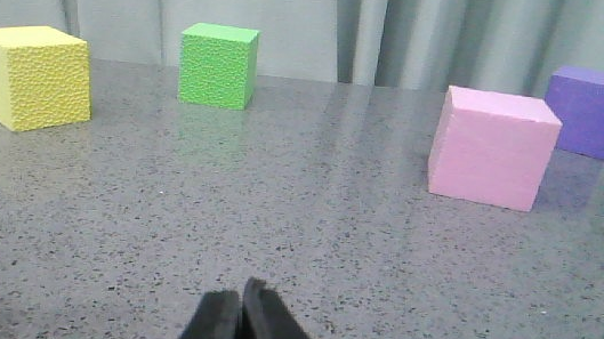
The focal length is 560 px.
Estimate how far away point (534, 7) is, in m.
0.595
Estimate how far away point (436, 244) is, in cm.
31.1
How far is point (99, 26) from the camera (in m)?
0.611
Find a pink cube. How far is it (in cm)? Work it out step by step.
Pixel: (493, 145)
Edges: (483, 202), (504, 94)
Span in pixels = √((504 − 483)² + (202 − 94)²) = 110 px
Real span ≈ 7.5 cm
Depth = focal length × real span / span in pixels = 560 × 7.5 / 110 = 38.2 cm
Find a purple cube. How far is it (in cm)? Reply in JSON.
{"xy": [574, 96], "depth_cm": 46.5}
